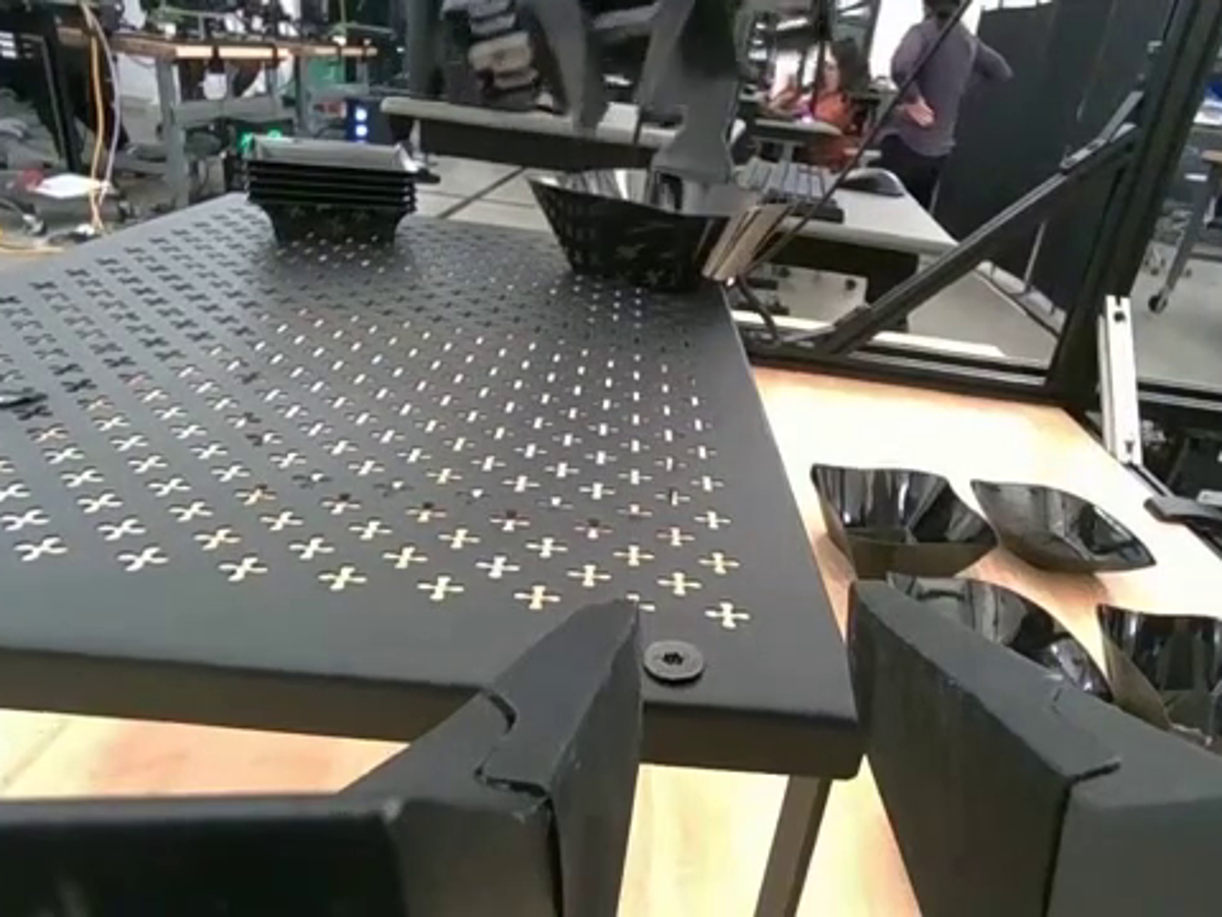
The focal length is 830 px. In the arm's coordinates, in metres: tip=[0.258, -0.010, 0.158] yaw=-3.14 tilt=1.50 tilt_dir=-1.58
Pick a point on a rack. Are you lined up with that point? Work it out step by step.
Rack: at (744, 742)
Going straight down, the gripper lands at: (711, 733)
Offset right in the image ≈ 0.005 m
Offset up in the image ≈ 0.003 m
Image right, in the arm's axes = (cos(yaw), sin(yaw)) = (cos(-3.14), sin(-3.14)) = (-1.000, -0.002)
Image up, in the arm's axes = (-sin(yaw), cos(yaw)) = (0.002, -1.000)
Move = offset right × image right + offset up × image up = 0.005 × (-1.000, -0.002) + 0.003 × (0.002, -1.000) = (-0.005, -0.003) m
Target = tip + move = (0.258, -0.010) + (-0.005, -0.003) = (0.253, -0.013) m
Length of the move = √((-0.005)² + (-0.003)²) = 0.006 m
Lined up (within 0.02 m)? 0.006 < 0.02, so yes
